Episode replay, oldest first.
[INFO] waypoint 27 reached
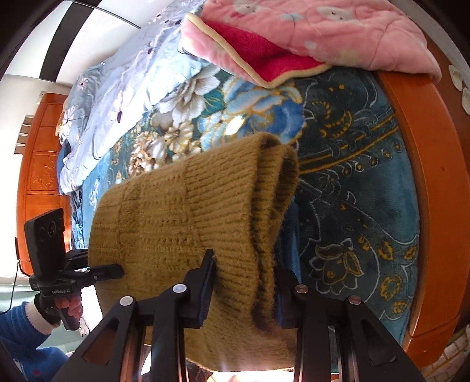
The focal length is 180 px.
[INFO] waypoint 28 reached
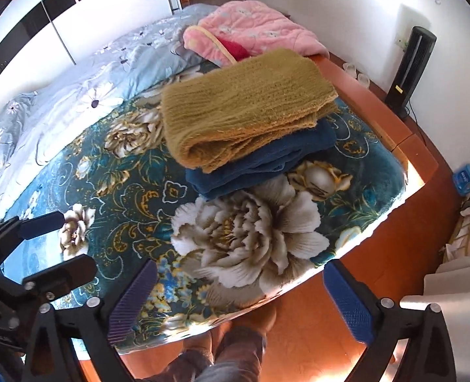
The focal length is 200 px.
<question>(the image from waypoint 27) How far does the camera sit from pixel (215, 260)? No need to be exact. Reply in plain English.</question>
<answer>The distance between the camera and pixel (215, 260) comes out to 11 cm.</answer>
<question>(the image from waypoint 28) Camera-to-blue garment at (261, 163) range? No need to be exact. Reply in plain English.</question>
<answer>Along the camera's viewing axis, the blue garment at (261, 163) is 27 cm out.</answer>
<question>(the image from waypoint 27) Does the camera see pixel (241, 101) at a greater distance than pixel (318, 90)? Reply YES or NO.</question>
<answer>YES</answer>
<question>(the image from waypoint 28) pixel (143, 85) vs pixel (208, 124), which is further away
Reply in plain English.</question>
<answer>Out of pixel (143, 85) and pixel (208, 124), the one further from the camera is pixel (143, 85).</answer>
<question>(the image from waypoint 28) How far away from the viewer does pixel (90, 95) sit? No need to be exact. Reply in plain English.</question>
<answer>In camera coordinates, pixel (90, 95) has a depth of 51 cm.</answer>
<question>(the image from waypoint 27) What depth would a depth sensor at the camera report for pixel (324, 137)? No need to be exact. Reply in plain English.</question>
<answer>The range from the camera to pixel (324, 137) is 21 cm.</answer>
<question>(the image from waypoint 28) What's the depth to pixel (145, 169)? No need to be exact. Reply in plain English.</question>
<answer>By my estimate, pixel (145, 169) is 42 cm from the camera.</answer>
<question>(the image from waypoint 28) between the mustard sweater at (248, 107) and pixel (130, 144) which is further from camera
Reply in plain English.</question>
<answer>Between pixel (130, 144) and the mustard sweater at (248, 107), the one that lies farther from the camera is pixel (130, 144).</answer>
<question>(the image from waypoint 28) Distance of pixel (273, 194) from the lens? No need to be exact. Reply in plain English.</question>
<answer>Relative to the camera, pixel (273, 194) sits at a depth of 36 cm.</answer>
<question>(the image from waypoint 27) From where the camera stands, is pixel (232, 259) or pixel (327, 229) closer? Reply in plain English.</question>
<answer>Comparing how far pixel (232, 259) and pixel (327, 229) are from the camera, the nearer is pixel (232, 259).</answer>
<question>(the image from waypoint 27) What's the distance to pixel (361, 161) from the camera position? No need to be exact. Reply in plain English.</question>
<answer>The z-distance from the camera to pixel (361, 161) is 19 cm.</answer>
